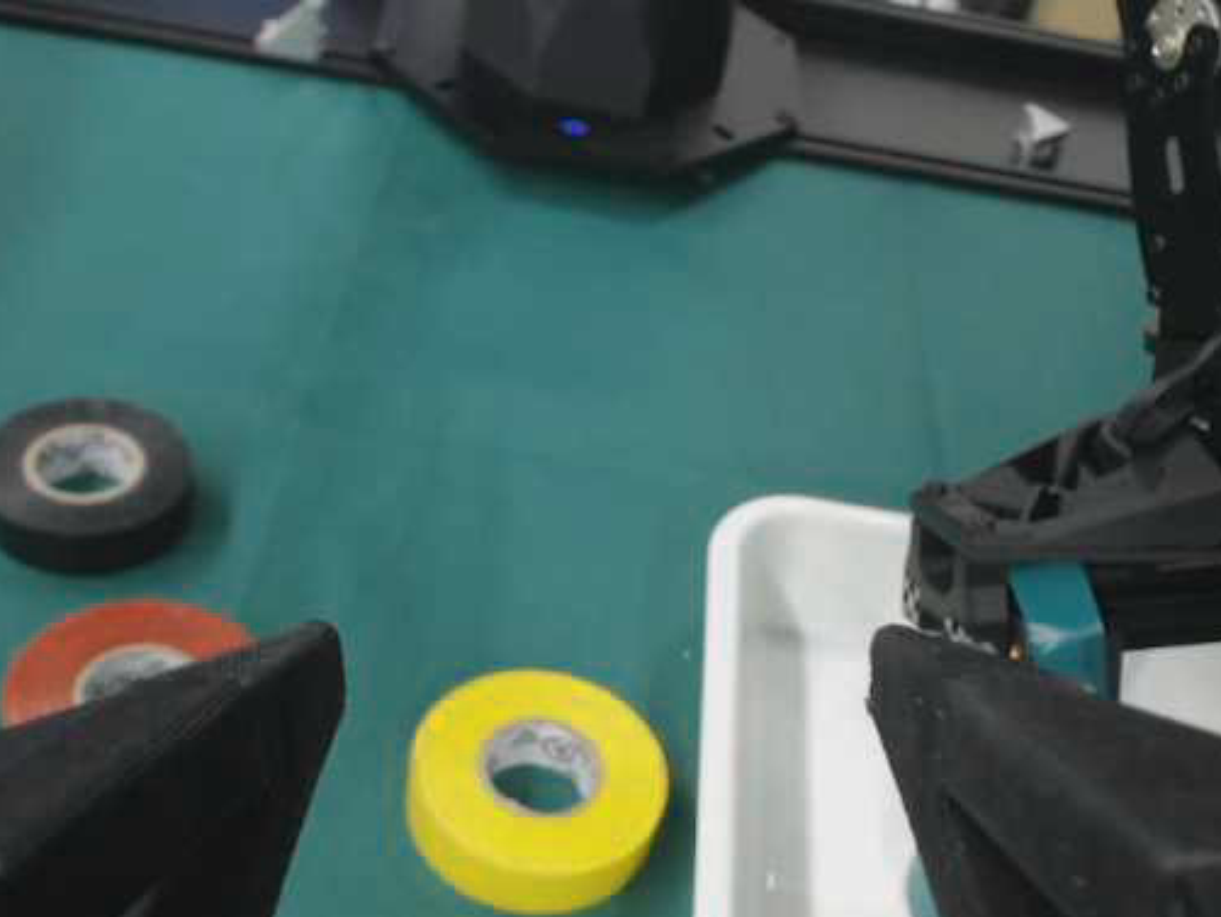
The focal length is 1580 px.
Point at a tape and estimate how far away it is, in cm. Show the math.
Location: (516, 857)
Endpoints: (407, 792), (667, 792)
Size in the image = 667 - 407 = 260 px
True size ~ 7.2 cm
Depth = focal length * true size / size in the image = 1580 * 7.2 / 260 = 43.8 cm
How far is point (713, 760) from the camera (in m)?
0.427
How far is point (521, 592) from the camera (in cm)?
51.2
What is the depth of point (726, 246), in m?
0.679
